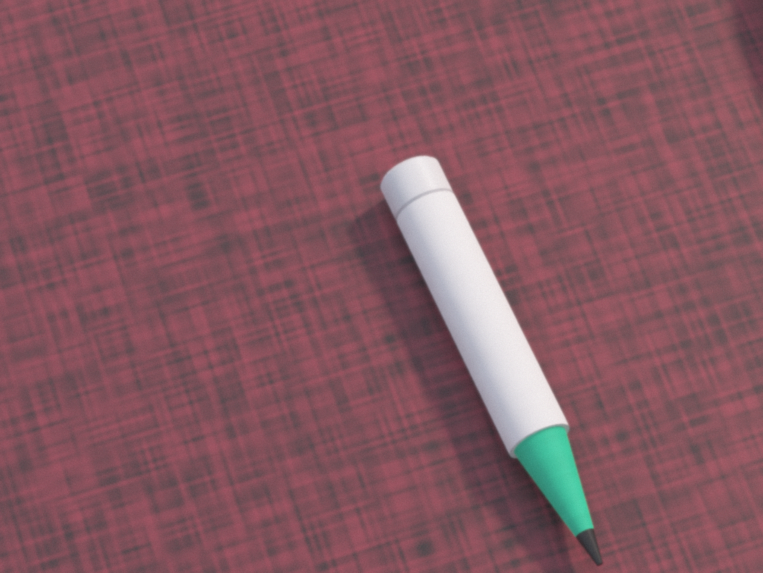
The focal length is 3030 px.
Operator: distance camera the spot at pixel (375, 25)
Answer in inches. Number only.
Robot: 32.3
Operator: Can you tell how far the marker @ (489, 337) is from the camera (inches)? Number only.
Robot: 30.1
Operator: What is the direct line distance between the spot at pixel (433, 249) and the spot at pixel (172, 177) (inches)? Number only.
Robot: 3.0
Operator: Let me check the distance from the marker @ (489, 337) to the spot at pixel (574, 481). Answer in inches. Number only.
Robot: 1.7
Operator: How far away does the spot at pixel (97, 174) sit from the point where this was shot (inches)? Number only.
Robot: 31.6
